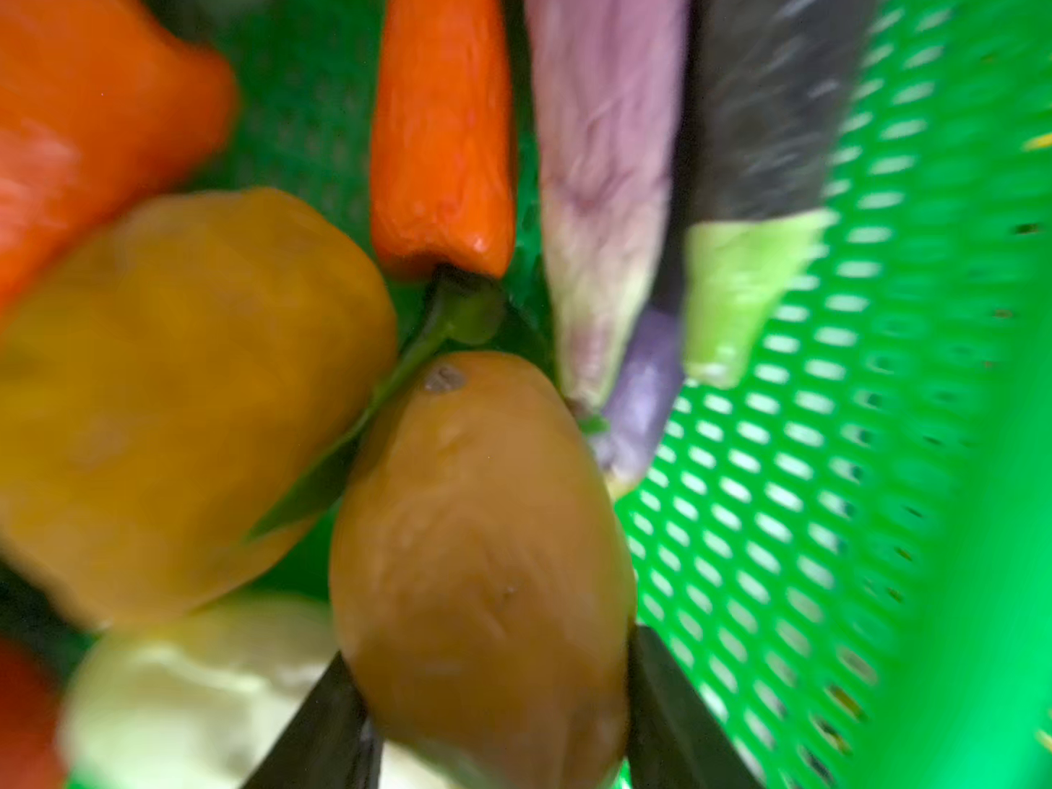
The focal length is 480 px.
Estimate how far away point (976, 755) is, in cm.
8.2
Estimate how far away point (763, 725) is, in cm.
10.8
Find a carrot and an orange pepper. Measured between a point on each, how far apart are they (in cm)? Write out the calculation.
Carrot: at (1, 232), depth ≈ 7.7 cm
Orange pepper: at (443, 110), depth ≈ 9.8 cm
Gap across the image ≈ 7.4 cm
Depth gap = 9.8 − 7.7 = 2.1 cm
Straight-line distance = √(gap across the image² + depth gap²) = √(7.4² + 2.1²) = 7.7 cm
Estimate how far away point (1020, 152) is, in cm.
8.7
